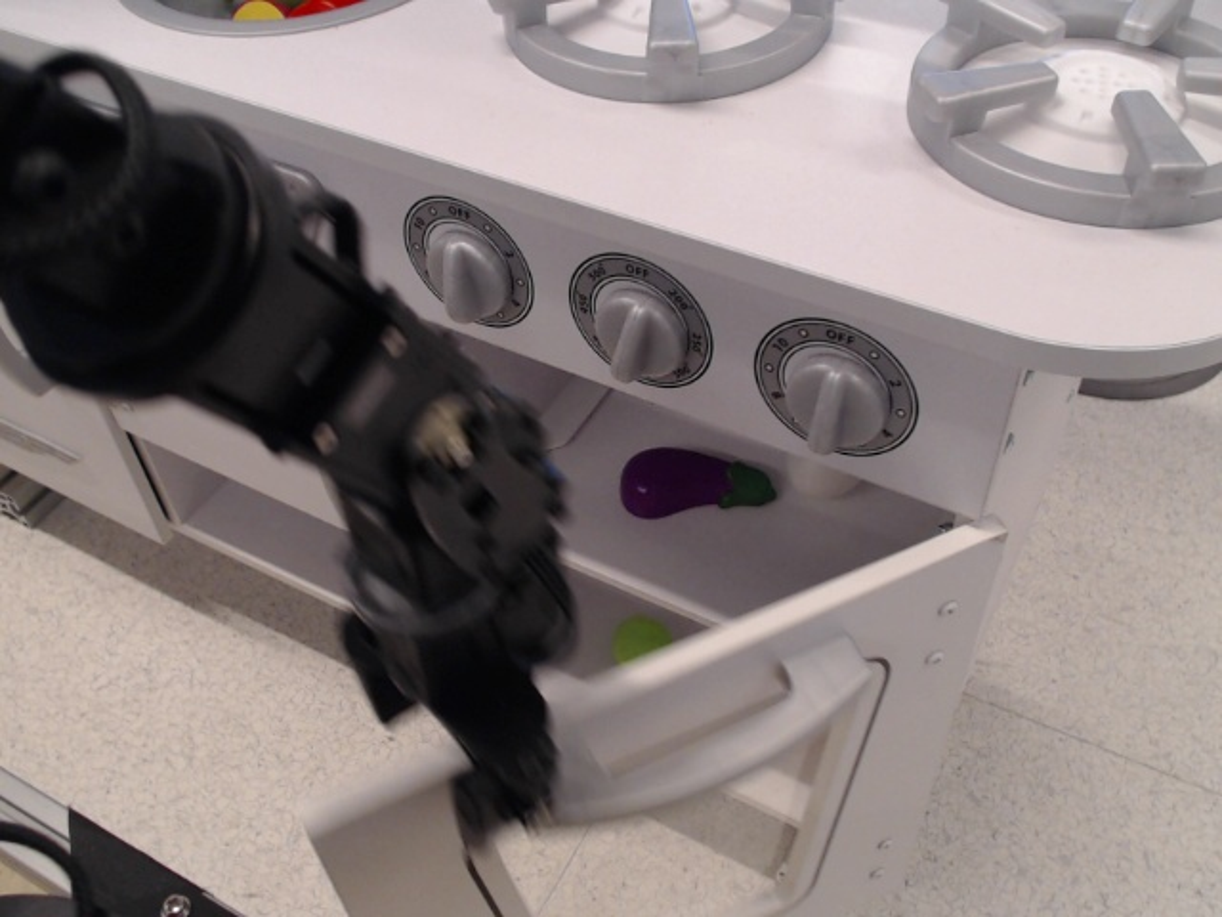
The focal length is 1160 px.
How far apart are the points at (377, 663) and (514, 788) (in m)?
0.077
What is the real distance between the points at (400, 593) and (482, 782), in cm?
6.8
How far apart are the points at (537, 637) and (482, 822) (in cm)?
5.4
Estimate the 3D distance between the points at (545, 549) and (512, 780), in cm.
6.2
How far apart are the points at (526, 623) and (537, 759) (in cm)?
3.7
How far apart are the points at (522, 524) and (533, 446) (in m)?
0.019
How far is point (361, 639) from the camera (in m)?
0.356
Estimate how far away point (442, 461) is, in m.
0.238
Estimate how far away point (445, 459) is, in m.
0.244
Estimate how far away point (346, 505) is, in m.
0.276
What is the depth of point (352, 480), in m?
0.272
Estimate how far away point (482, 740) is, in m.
0.315
